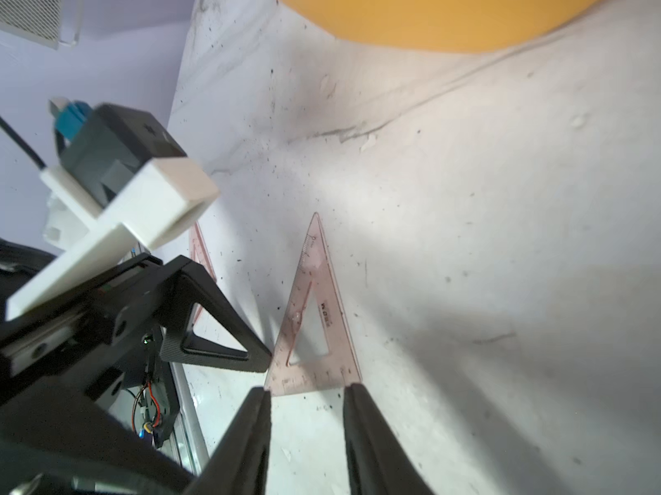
Of the point at x=112, y=357 and the point at x=262, y=390, the shallower in depth is the point at x=262, y=390.
Of the point at x=48, y=349 and the point at x=619, y=216, the shallower in depth is the point at x=619, y=216.
In this image, the depth of the point at x=485, y=279 is roughly 10 cm.
The point at x=112, y=448 appears at a camera distance of 9 cm.
